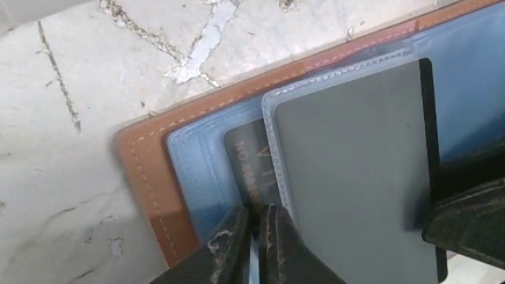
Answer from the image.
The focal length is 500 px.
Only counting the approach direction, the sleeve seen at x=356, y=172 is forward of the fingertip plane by 18 mm.
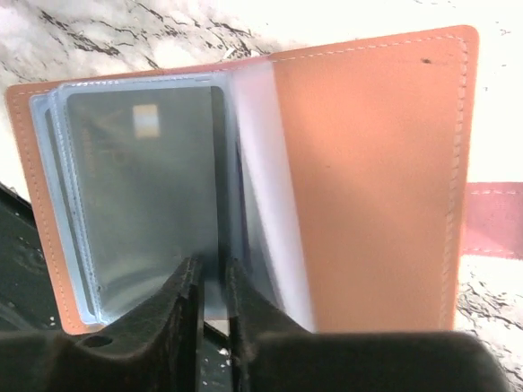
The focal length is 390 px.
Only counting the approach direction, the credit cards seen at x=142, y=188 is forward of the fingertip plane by 22 mm.
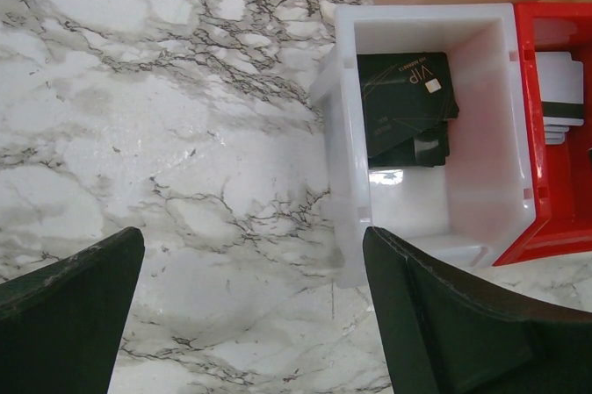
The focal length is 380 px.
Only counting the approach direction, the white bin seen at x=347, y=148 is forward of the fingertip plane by 82 mm.
